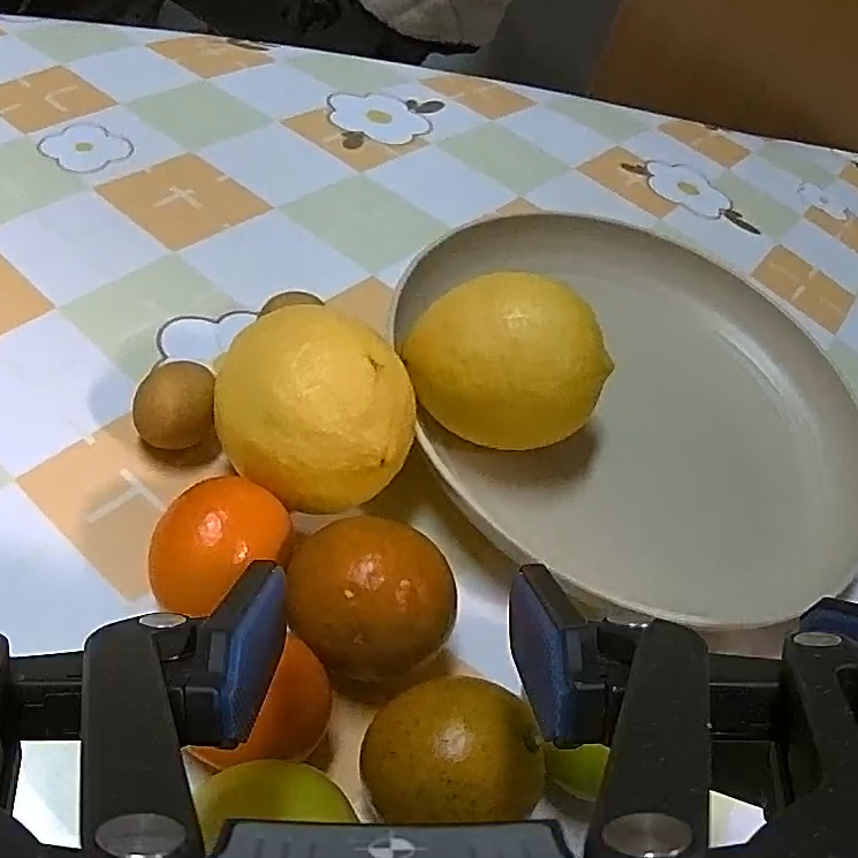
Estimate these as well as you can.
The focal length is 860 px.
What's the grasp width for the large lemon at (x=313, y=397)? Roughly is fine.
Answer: 6 cm.
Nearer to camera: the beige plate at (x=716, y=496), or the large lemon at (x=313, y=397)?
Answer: The large lemon.
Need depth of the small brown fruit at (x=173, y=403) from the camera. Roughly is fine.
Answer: 25 cm.
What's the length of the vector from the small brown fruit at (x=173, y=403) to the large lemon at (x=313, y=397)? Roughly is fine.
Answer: 5 cm.
